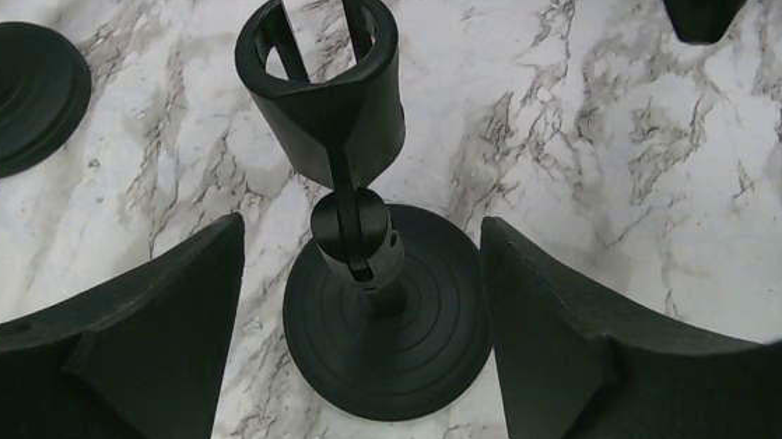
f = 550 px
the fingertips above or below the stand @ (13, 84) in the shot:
below
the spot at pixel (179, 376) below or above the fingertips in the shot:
below
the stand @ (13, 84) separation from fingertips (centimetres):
30.7
